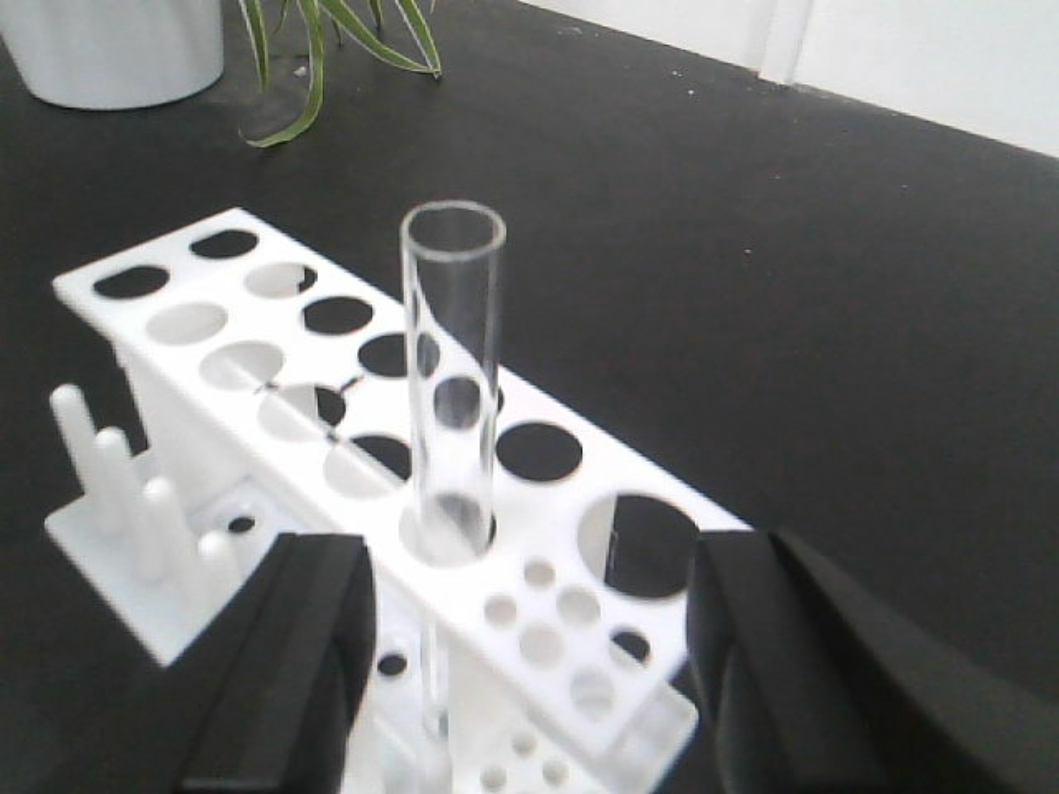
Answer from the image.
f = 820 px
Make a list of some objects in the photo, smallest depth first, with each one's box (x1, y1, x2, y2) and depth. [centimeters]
- clear glass test tube: [400, 200, 506, 566]; 14.8 cm
- white test tube rack: [46, 208, 745, 794]; 25.7 cm
- white plant pot: [0, 0, 223, 109]; 55.3 cm

